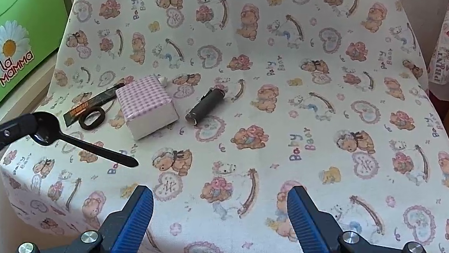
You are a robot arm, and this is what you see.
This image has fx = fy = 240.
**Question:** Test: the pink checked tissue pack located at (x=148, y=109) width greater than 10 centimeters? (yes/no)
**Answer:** No.

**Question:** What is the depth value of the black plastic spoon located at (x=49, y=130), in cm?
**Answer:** Around 17.3 centimeters.

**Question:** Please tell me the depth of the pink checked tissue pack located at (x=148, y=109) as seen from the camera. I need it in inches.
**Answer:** Around 8.7 inches.

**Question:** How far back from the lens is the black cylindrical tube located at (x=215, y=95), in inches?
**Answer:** Around 9.8 inches.

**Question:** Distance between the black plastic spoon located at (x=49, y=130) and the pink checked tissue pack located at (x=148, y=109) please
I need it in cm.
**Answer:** Around 9.8 centimeters.

